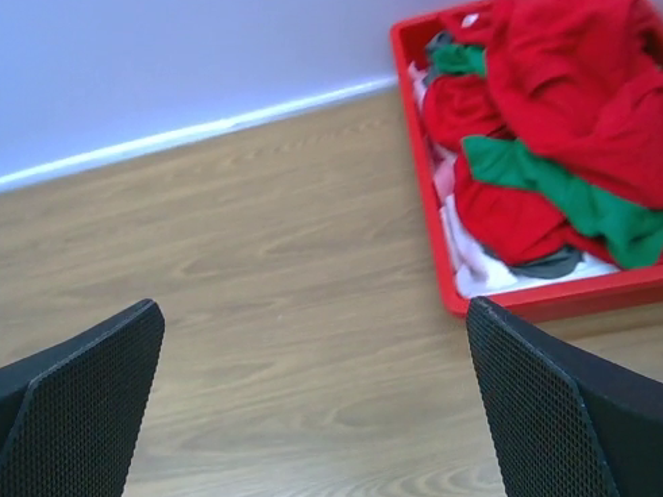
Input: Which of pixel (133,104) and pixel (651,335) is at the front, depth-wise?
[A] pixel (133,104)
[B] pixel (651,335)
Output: B
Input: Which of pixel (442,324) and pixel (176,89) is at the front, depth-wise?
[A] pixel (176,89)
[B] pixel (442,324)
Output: B
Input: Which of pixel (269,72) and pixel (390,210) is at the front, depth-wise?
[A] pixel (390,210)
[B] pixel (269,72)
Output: A
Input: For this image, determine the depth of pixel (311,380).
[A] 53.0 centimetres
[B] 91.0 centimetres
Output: A
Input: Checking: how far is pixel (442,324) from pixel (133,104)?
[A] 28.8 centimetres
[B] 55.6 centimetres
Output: B
